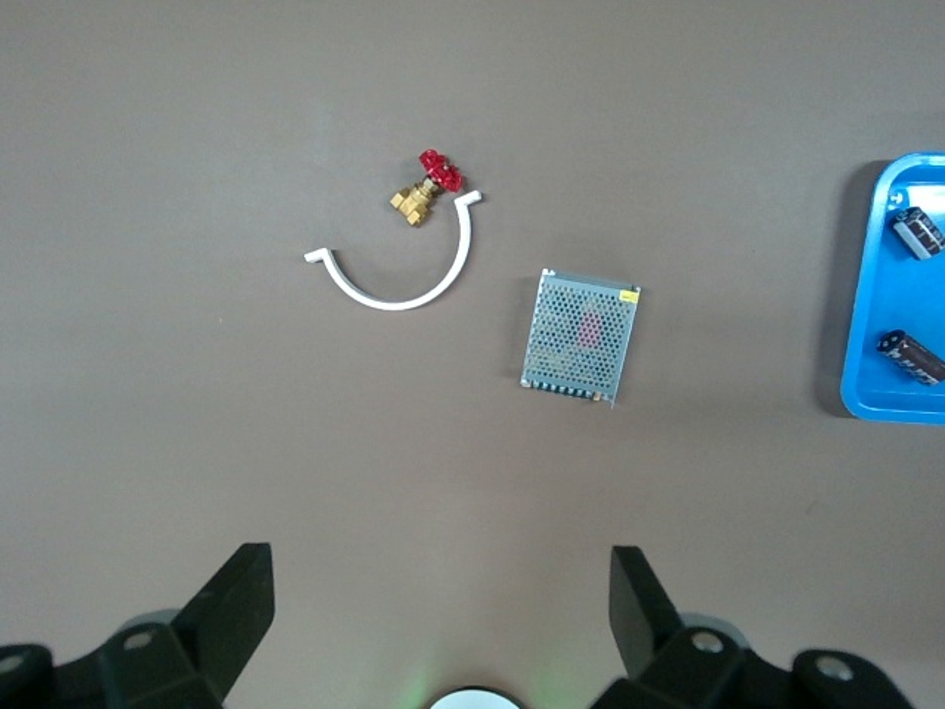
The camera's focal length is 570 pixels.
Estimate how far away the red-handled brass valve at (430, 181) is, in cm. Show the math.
True span ≈ 7.1 cm
Opposite edges: (400, 212), (448, 164)
Span in the image = √((448 − 400)² + (212 − 164)²) = 68 px
Distance from the camera = focal length × true span ÷ span in the image = 570 × 7.1 ÷ 68 = 59.5 cm
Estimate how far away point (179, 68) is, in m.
0.606
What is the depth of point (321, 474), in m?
0.683
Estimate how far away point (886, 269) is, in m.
0.581
